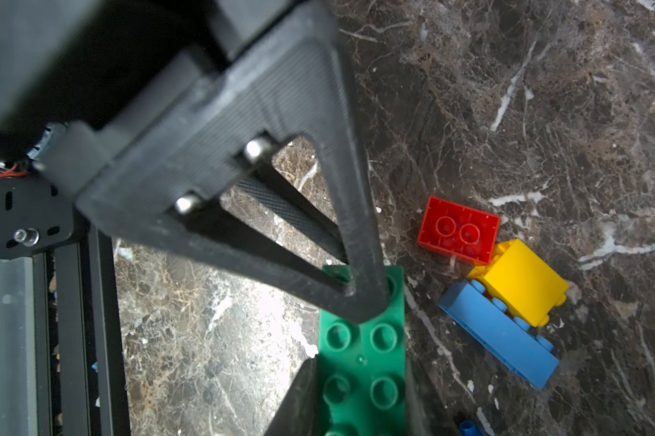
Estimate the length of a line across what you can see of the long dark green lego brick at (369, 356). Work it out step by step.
Physical span ~ 3.0 cm
Edges: (318, 356), (405, 356)
Span in the image = 405 - 318 = 87 px
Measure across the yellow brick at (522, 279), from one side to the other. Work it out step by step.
Physical span ~ 3.3 cm
Edges: (504, 302), (540, 258)
Span in the image = sqrt((540 - 504)**2 + (302 - 258)**2) = 57 px
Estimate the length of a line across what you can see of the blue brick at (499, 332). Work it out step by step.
Physical span ~ 2.2 cm
Edges: (486, 348), (511, 319)
Span in the image = sqrt((511 - 486)**2 + (348 - 319)**2) = 38 px
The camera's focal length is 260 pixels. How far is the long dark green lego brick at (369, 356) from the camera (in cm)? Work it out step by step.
Distance = focal length * physical span / span in the image = 260 * 3.0 / 87 = 9.0 cm
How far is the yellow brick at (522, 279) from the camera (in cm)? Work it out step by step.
Distance = focal length * physical span / span in the image = 260 * 3.3 / 57 = 15.1 cm
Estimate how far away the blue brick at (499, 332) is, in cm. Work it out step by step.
Distance = focal length * physical span / span in the image = 260 * 2.2 / 38 = 15.1 cm
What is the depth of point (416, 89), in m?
0.21
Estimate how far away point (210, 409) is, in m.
0.18
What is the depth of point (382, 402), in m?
0.09
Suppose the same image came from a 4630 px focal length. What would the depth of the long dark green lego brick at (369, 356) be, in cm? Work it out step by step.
Distance = focal length * physical span / span in the image = 4630 * 3.0 / 87 = 159.7 cm
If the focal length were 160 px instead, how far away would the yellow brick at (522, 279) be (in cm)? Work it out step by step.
Distance = focal length * physical span / span in the image = 160 * 3.3 / 57 = 9.3 cm
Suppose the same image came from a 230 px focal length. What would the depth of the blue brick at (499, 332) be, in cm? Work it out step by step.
Distance = focal length * physical span / span in the image = 230 * 2.2 / 38 = 13.3 cm
